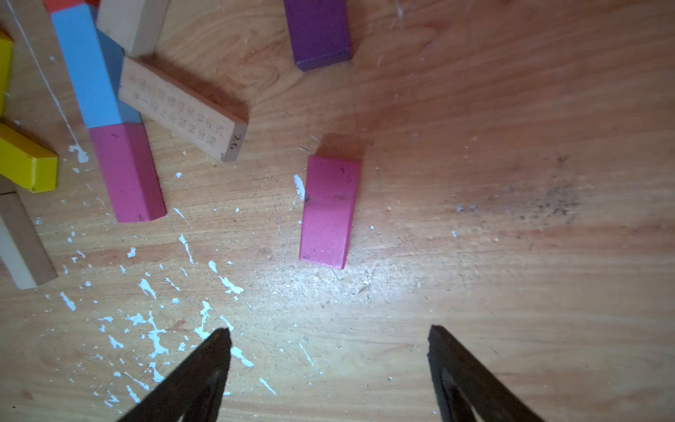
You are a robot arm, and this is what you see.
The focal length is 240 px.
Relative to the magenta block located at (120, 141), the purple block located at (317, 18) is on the right in the image.
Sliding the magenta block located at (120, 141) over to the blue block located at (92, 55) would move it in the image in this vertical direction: up.
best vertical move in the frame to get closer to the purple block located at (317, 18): up
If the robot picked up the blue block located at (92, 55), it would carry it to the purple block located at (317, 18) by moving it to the right in the frame.
